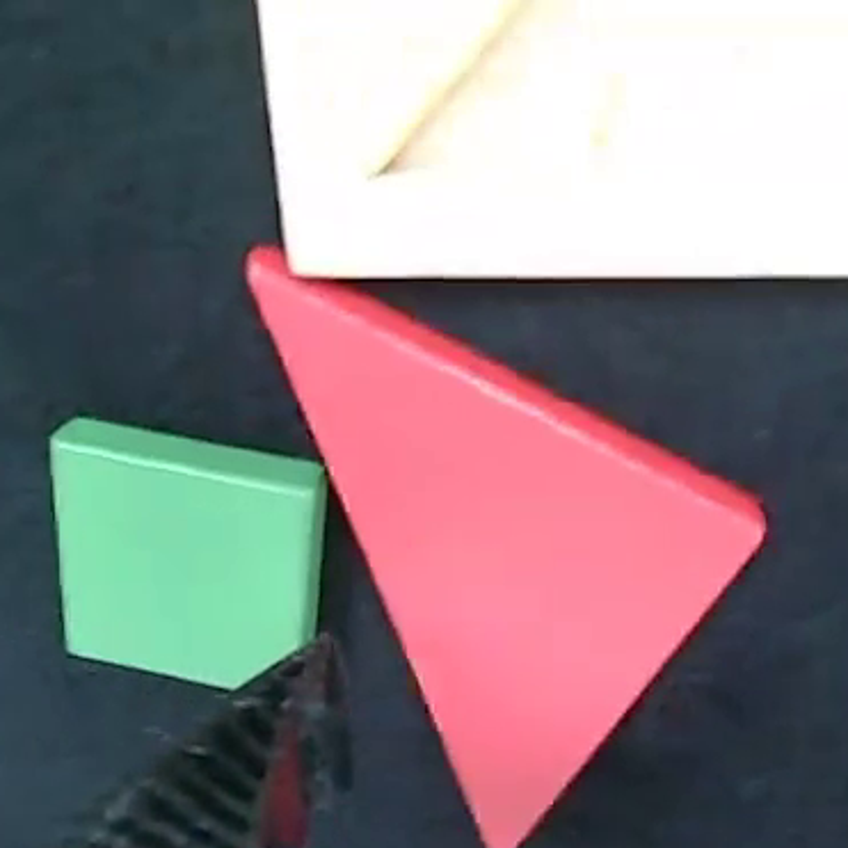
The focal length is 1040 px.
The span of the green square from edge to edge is 1.4 inches.
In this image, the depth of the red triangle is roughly 5.3 inches.
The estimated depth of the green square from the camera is 5.6 inches.
